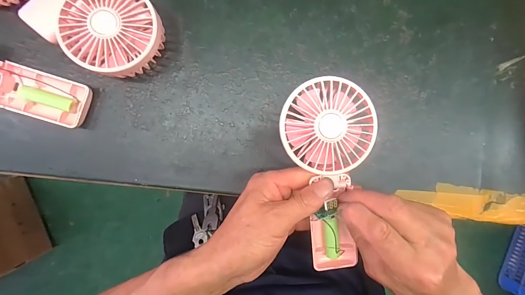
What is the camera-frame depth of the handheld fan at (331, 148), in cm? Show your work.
Edges: (310, 79), (356, 262)
Real span across the line of sight ≈ 18.1 cm
Span in pixels = √((356 − 310)² + (262 − 79)²) = 189 px
Focal length ≈ 280 px
Depth = focal length × real span / span in pixels = 280 × 18.1 / 189 = 26.8 cm
